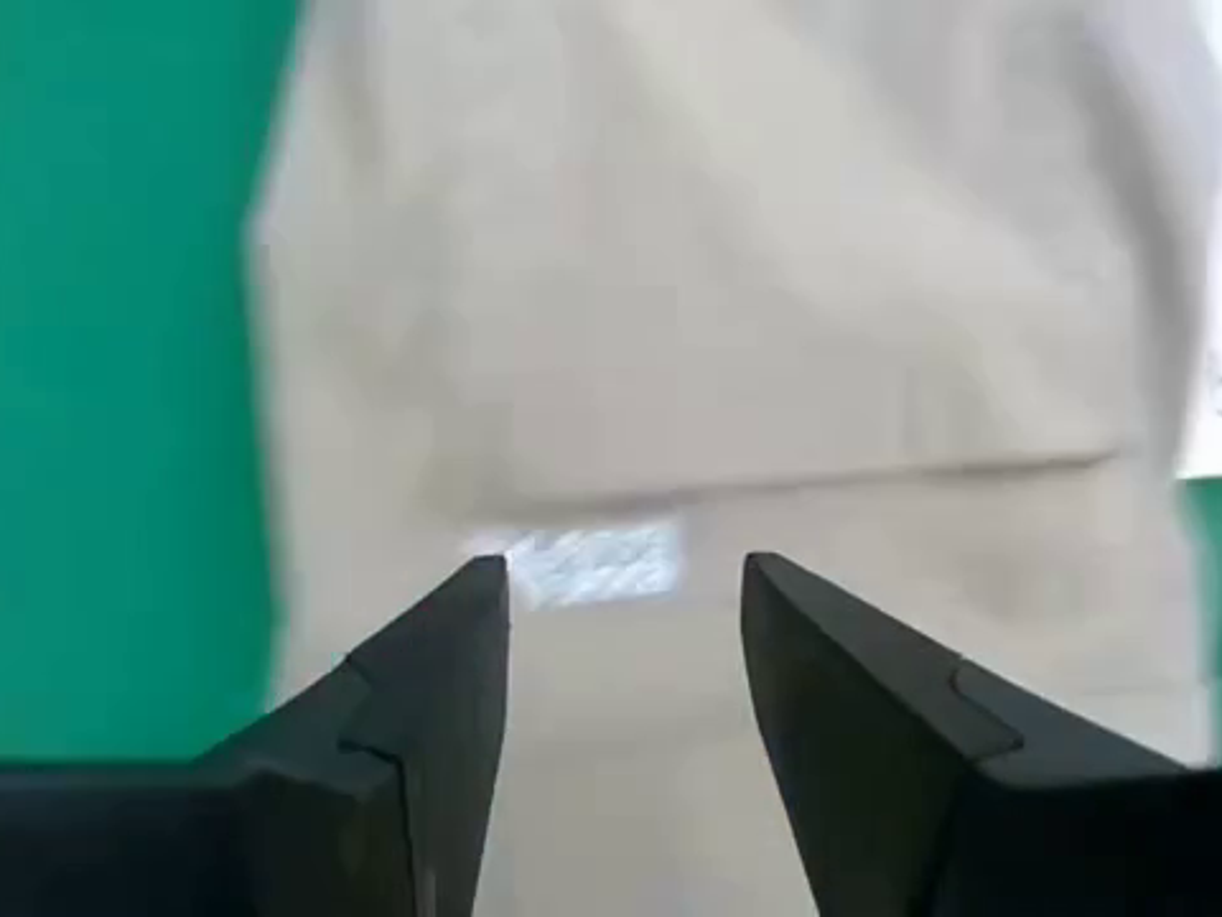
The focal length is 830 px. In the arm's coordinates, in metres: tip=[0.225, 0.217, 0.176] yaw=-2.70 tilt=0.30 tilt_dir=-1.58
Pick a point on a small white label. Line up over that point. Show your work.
Small white label: pixel (576, 561)
Going straight down, the gripper lands at: (512, 467)
Gap right in the image ≈ 0.023 m
Gap up in the image ≈ -0.034 m
Image right, in the arm's axes = (cos(yaw), sin(yaw)) = (cos(-2.70), sin(-2.70)) = (-0.904, -0.427)
Image up, in the arm's axes = (-sin(yaw), cos(yaw)) = (0.427, -0.904)
Move = gap right × image right + gap up × image up = 0.023 × (-0.904, -0.427) + (-0.034) × (0.427, -0.904) = (-0.035, 0.021) m
New position = tip + move = (0.225, 0.217) + (-0.035, 0.021) = (0.190, 0.238) m
Distance to move = √((-0.035)² + 0.021²) = 0.041 m
Lined up before moving (within 0.02 m)? 0.041 ≥ 0.02, so no
